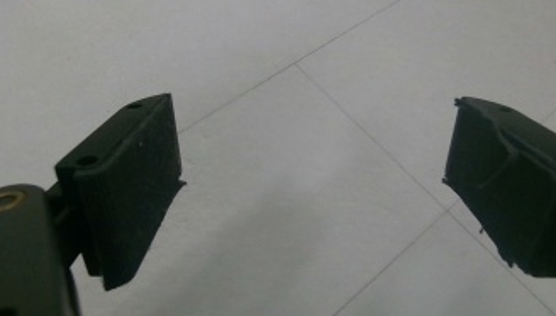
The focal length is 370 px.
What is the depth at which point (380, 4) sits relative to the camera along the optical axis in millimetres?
189

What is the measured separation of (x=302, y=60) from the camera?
0.172 metres

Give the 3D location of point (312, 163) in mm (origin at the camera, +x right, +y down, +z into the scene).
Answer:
(14, 2, 147)

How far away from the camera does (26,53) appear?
17.6cm

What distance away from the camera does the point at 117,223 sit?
7.6cm

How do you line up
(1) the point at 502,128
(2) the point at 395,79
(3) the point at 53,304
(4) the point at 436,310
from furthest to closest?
(2) the point at 395,79 → (4) the point at 436,310 → (1) the point at 502,128 → (3) the point at 53,304

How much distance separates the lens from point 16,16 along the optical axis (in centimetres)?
18.9

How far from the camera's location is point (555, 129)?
0.152 metres

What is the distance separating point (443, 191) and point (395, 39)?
8.0 cm

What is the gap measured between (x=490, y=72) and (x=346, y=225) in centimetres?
10.3

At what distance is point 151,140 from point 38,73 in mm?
118

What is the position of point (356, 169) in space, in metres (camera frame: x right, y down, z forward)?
(0.031, 0.004, 0.146)

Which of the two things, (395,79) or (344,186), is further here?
(395,79)

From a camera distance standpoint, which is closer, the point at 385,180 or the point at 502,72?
the point at 385,180

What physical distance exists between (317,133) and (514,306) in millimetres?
93

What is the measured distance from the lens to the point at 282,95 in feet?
0.534

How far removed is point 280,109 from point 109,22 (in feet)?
0.331

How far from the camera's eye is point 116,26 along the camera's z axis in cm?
18.4

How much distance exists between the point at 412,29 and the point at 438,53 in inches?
0.72

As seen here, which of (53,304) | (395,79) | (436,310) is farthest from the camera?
(395,79)

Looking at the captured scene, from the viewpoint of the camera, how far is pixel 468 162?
9.4cm

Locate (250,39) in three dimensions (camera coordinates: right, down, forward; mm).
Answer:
(-13, -57, 179)
